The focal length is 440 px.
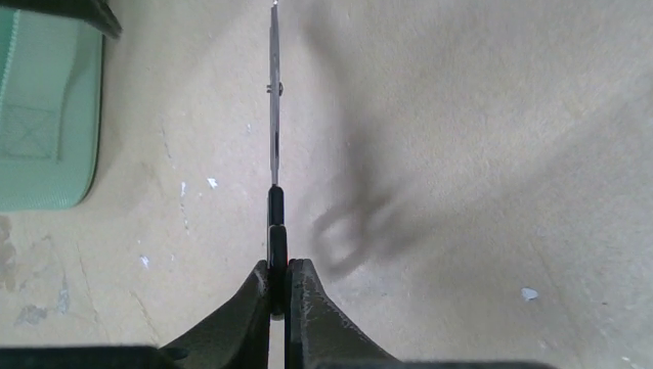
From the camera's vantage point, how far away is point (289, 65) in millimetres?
223

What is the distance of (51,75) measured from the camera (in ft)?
0.782

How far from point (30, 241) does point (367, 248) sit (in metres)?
0.259

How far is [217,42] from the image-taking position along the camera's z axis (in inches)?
9.50

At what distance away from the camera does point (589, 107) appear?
0.170 meters

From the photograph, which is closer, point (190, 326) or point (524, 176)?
point (524, 176)

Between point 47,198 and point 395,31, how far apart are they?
0.225m

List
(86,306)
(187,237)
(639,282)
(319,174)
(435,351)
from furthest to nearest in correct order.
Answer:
(86,306) > (187,237) > (319,174) > (435,351) > (639,282)

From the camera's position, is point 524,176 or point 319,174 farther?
point 319,174

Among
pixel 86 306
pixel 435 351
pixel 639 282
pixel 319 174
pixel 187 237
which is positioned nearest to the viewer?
pixel 639 282

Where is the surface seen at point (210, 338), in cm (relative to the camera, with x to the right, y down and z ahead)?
(-2.2, 3.0, 8.3)

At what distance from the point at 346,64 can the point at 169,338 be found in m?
0.187

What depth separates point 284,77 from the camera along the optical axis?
22.4 cm

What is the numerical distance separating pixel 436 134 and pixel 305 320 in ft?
0.403

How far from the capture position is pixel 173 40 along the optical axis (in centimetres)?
25.4

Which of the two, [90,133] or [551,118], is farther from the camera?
[90,133]

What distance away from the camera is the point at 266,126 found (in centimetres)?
22.8

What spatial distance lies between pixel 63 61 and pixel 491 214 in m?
0.239

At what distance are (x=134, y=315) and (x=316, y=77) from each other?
185 millimetres

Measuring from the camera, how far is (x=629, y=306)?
165 millimetres

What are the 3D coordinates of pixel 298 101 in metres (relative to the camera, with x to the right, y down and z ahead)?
(-0.014, -0.041, 0.221)

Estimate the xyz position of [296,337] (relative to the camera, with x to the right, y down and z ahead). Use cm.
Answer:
(-0.6, 3.1, 8.7)

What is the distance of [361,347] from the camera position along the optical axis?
0.081m
